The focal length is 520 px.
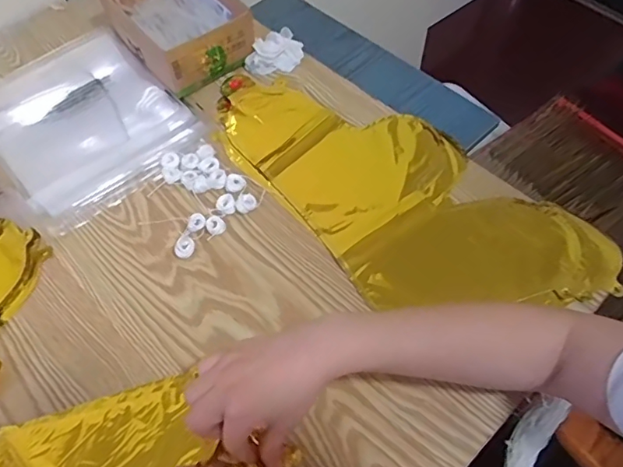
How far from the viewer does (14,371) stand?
0.464 m

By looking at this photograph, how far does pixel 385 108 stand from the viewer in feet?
2.125

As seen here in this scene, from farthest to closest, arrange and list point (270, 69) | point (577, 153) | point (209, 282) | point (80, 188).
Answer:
point (577, 153) > point (270, 69) > point (80, 188) > point (209, 282)

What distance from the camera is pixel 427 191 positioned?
58.2cm

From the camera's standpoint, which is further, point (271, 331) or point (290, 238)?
point (290, 238)

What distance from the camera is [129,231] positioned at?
550 mm

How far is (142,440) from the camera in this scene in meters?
0.426

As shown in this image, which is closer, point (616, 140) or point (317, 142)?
point (317, 142)

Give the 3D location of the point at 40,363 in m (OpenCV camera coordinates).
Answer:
(-0.247, 0.119, 0.469)

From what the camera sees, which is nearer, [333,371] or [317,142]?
[333,371]

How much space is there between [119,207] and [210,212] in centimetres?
10.5

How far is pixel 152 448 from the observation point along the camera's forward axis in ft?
1.381

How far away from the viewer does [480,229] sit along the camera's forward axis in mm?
532

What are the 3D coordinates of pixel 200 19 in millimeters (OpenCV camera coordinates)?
(-146, -282, 684)

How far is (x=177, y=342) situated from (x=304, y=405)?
15.6 cm

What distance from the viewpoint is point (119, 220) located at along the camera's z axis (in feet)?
1.827

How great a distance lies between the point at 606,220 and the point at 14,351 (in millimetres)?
920

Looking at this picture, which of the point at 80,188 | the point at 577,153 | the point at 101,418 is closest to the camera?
the point at 101,418

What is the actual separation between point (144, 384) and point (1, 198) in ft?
0.933

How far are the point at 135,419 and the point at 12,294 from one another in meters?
0.189

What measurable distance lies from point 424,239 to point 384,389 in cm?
16.6

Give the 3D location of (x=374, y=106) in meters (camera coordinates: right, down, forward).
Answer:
(0.079, -0.160, 0.653)

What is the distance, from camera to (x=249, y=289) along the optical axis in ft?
1.675
